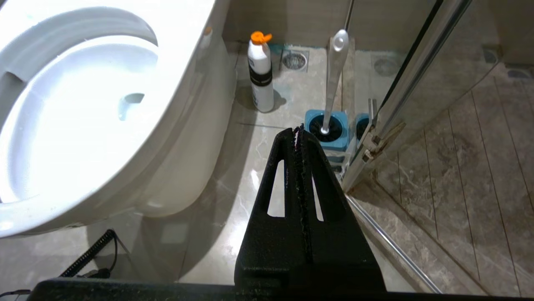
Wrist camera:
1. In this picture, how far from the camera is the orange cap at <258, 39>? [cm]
65.0 cm
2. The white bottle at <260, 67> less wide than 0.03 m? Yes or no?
no
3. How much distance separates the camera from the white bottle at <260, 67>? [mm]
702 mm
